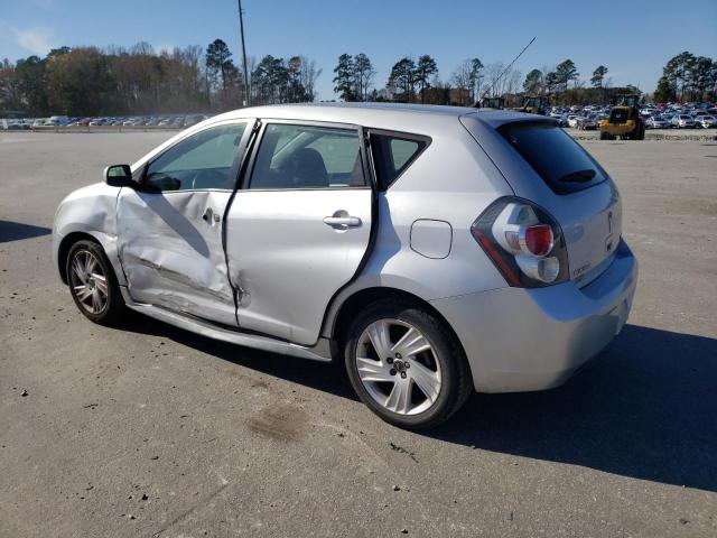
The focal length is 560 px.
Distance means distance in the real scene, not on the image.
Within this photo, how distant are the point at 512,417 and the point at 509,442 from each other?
0.89 feet

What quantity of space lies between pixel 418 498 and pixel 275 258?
5.17ft

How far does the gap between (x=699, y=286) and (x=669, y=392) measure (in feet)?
8.65

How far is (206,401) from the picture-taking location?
3502 millimetres

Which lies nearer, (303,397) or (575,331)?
(575,331)

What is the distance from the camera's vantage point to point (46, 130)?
6856cm

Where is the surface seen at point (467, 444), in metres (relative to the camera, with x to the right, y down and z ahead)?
(0.59, 0.95, 3.04)

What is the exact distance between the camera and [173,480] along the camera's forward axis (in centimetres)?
275

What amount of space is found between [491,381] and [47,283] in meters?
5.10

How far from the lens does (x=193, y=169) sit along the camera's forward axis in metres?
4.34

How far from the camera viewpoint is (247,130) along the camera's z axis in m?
3.66

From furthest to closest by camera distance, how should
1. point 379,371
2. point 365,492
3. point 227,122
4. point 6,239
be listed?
point 6,239 → point 227,122 → point 379,371 → point 365,492

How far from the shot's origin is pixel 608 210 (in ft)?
11.0

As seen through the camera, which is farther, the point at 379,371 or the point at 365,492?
the point at 379,371

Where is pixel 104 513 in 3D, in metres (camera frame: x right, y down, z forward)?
(-1.15, 1.11, 2.53)

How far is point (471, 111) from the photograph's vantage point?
11.1ft

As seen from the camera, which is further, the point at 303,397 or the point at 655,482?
the point at 303,397

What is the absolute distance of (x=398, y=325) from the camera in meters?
3.06

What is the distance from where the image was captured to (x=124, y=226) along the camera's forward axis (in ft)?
13.8

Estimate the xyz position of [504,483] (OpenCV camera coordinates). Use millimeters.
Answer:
(708, 1039, 2711)

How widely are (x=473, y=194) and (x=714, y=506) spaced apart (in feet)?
5.89

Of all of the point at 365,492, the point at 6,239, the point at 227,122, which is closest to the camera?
the point at 365,492

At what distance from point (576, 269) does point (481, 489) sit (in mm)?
1193
